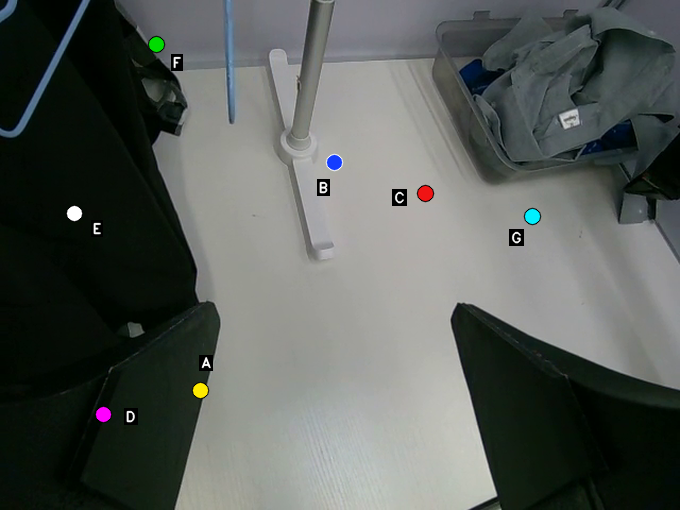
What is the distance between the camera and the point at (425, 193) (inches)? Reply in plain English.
Maybe 25.6 inches.
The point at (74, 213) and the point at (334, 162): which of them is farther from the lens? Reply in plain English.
the point at (334, 162)
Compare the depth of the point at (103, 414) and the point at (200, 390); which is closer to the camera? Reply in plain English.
The point at (103, 414), it seems.
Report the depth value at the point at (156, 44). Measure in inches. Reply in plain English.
It's about 24.6 inches away.
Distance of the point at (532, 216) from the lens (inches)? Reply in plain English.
Depth: 26.8 inches.
